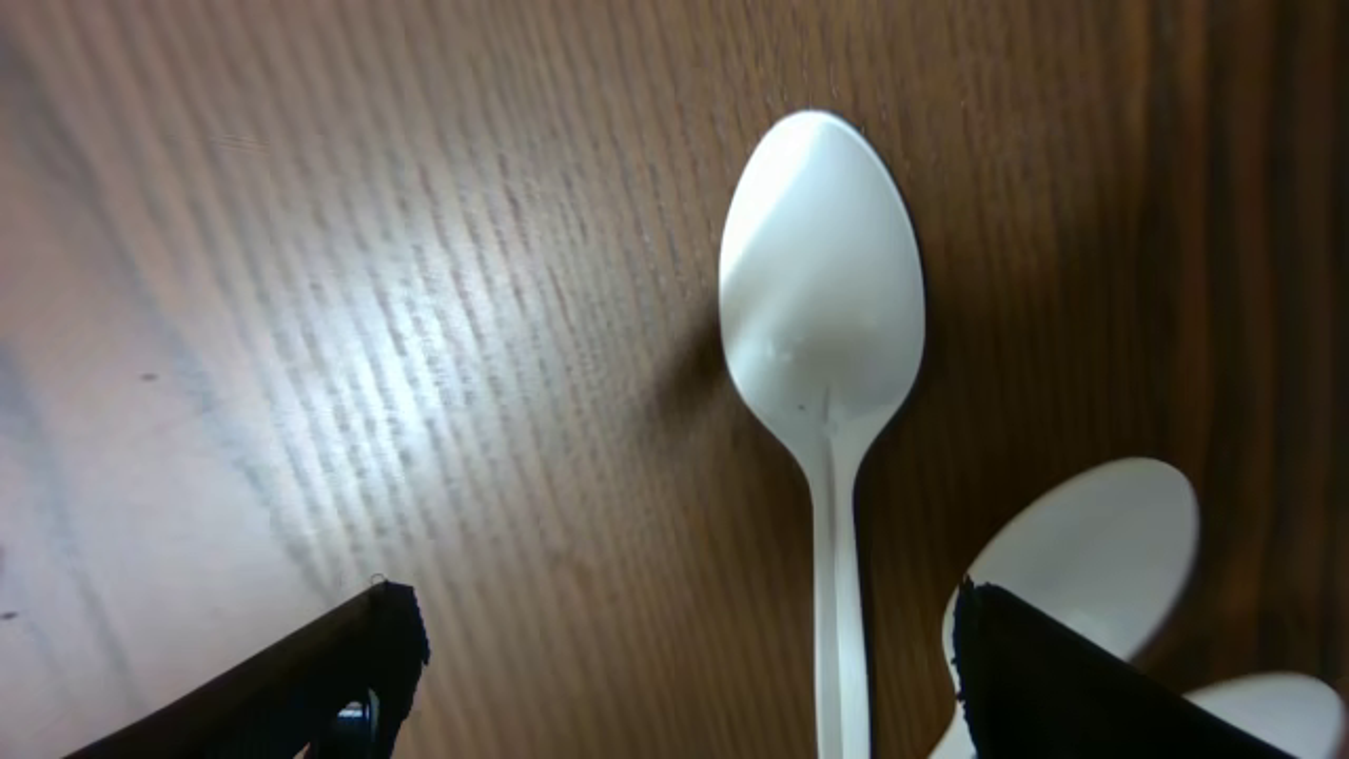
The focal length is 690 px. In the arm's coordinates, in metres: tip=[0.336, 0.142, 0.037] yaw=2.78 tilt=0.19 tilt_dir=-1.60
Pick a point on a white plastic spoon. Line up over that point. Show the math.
White plastic spoon: pixel (1280, 705)
Going straight down, the gripper lands at: (689, 477)
Gap right in the picture: about 0.124 m
Gap up in the picture: about -0.042 m
Picture right, in the arm's axes = (cos(yaw), sin(yaw)) = (cos(2.78), sin(2.78)) = (-0.935, 0.354)
Picture up, in the arm's axes = (-sin(yaw), cos(yaw)) = (-0.354, -0.935)
Move = gap right * picture right + gap up * picture up = 0.124 * (-0.935, 0.354) + (-0.042) * (-0.354, -0.935) = (-0.101, 0.083) m
Goal = tip + move = (0.336, 0.142) + (-0.101, 0.083) = (0.235, 0.225) m
Distance to move = sqrt((-0.101)^2 + 0.083^2) = 0.131 m
Already lined up (within 0.02 m)? 0.131 >= 0.02, so no
